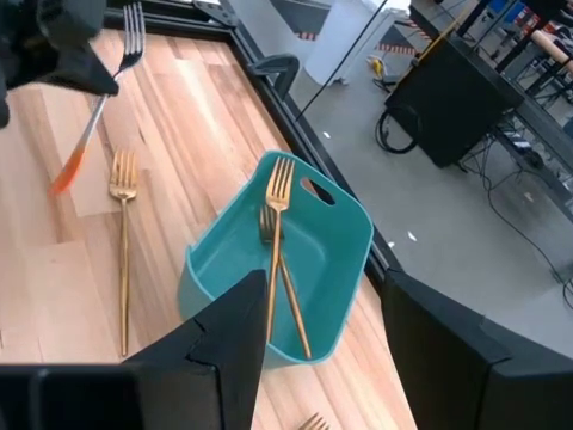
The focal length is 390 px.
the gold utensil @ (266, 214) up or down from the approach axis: Down
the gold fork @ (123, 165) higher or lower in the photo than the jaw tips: Higher
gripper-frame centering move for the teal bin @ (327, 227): Right: 3.1 centimeters, down: 11.6 centimeters
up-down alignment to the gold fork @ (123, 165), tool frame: Down: 3.9 centimeters
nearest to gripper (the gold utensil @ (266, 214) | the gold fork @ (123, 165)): The gold utensil
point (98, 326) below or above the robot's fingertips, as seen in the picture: Below
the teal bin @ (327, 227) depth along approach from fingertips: 32.8 centimeters
